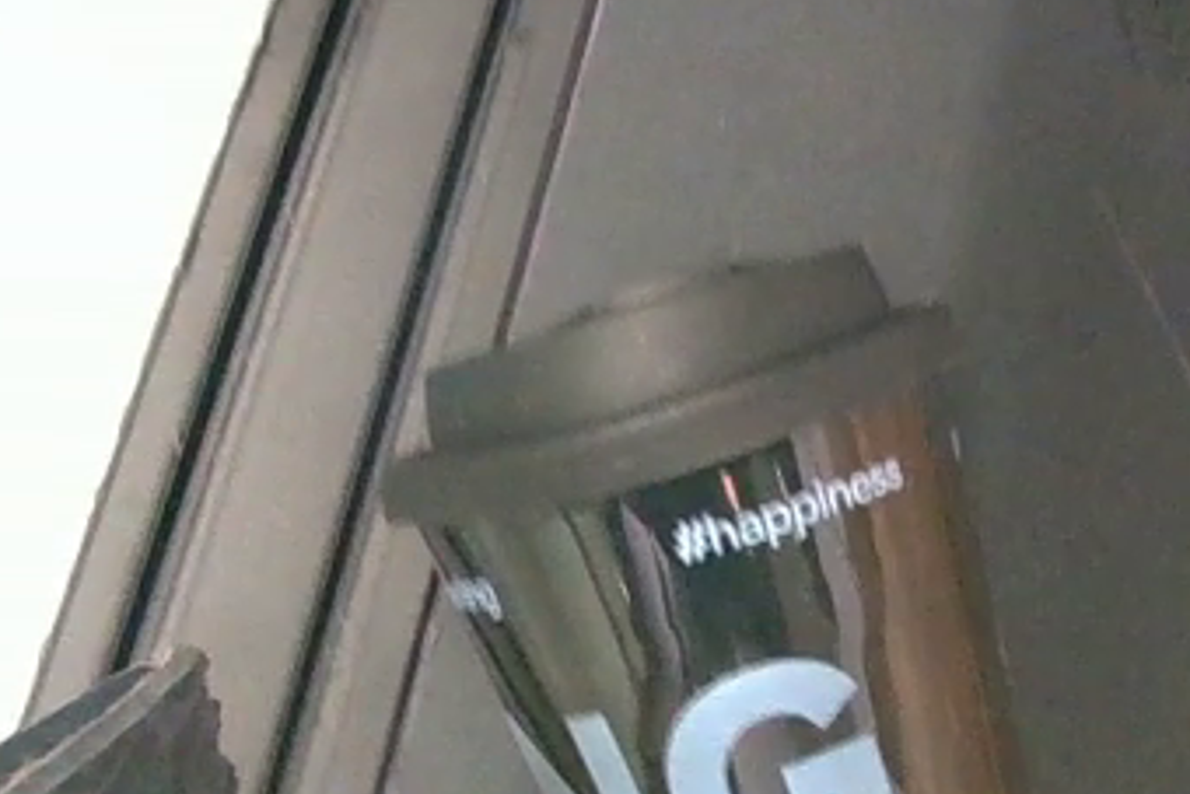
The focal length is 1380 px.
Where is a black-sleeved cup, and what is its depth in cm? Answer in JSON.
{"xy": [691, 512], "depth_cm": 16.6}
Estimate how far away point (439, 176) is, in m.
0.26
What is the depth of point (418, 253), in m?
0.25
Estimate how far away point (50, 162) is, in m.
0.24
